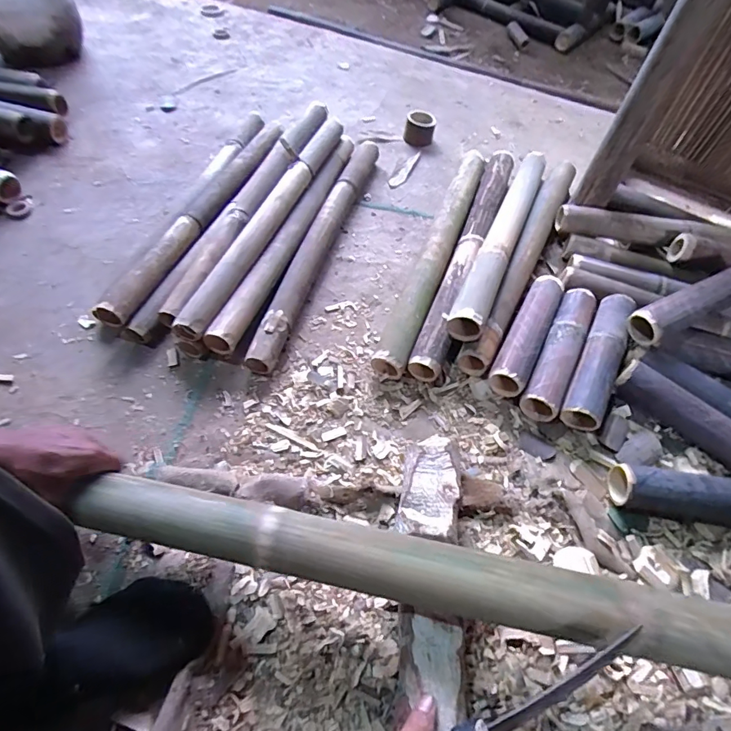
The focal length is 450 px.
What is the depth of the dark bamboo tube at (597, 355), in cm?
75.2
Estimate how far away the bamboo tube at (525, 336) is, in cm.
77.9
